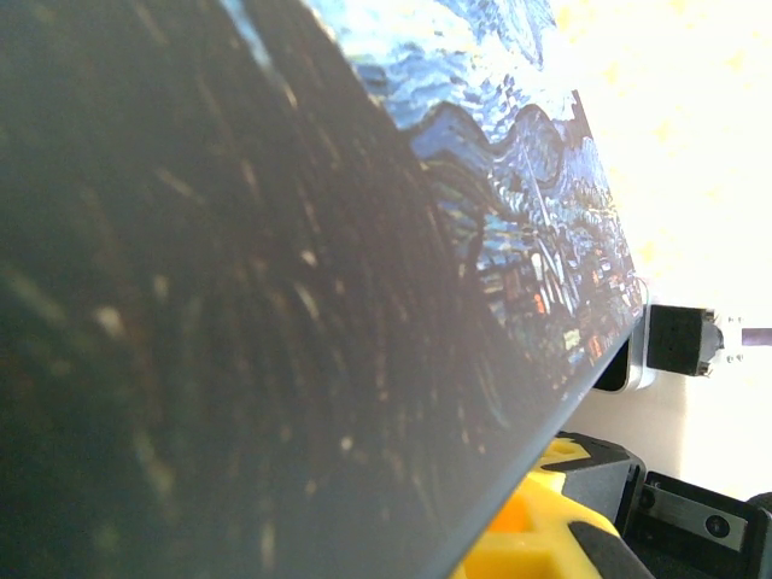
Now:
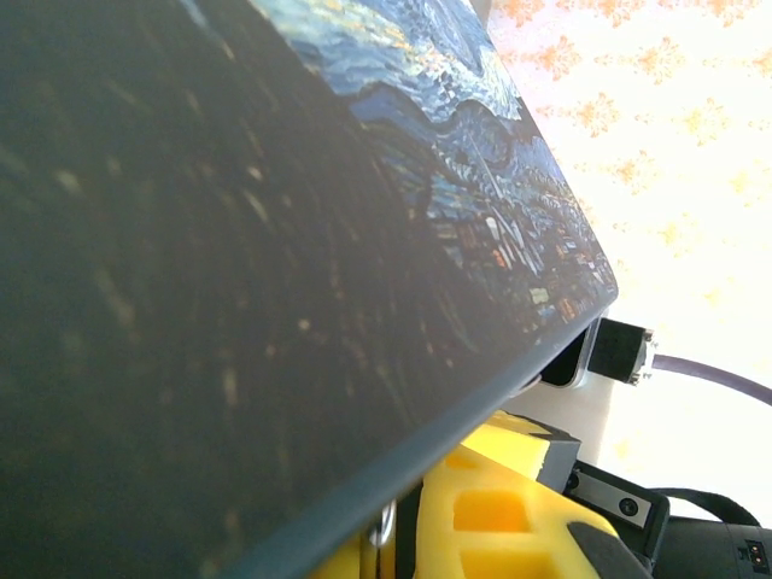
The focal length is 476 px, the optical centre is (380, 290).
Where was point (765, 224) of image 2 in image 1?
out of view
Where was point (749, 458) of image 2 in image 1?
out of view
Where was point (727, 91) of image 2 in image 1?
out of view
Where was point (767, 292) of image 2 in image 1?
out of view
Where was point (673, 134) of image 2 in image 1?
out of view
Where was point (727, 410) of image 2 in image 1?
out of view
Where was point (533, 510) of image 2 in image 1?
on the gripper
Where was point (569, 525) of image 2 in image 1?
on the gripper
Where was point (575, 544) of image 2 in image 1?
on the gripper
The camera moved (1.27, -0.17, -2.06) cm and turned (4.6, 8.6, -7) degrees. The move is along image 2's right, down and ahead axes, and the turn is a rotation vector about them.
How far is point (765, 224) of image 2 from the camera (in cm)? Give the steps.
In image 1: out of view, so can't triangulate
Depth by eye ≈ 55.8 cm
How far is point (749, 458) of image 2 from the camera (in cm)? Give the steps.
In image 1: out of view, so can't triangulate
Depth by eye ≈ 56.2 cm
